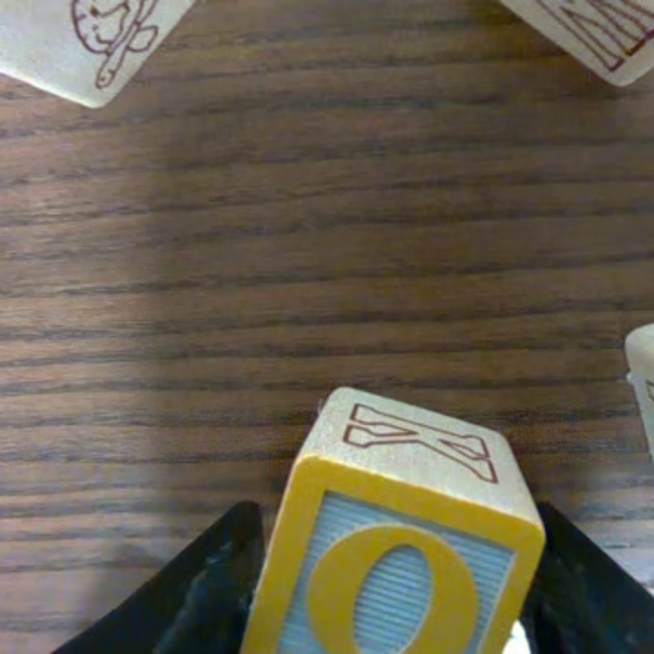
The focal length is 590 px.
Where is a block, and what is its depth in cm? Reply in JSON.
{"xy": [409, 529], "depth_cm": 7.1}
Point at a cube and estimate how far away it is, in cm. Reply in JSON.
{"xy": [75, 46], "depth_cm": 7.5}
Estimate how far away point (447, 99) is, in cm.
8.7
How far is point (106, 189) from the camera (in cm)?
9.2
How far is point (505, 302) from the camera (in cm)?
9.2
